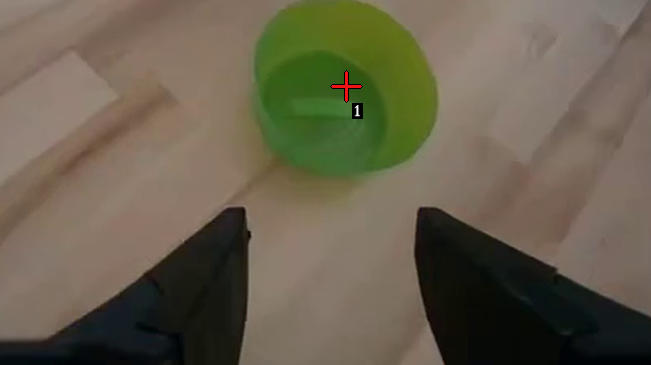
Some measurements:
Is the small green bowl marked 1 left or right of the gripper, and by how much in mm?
right 27 millimetres
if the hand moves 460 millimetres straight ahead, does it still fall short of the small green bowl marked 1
nope
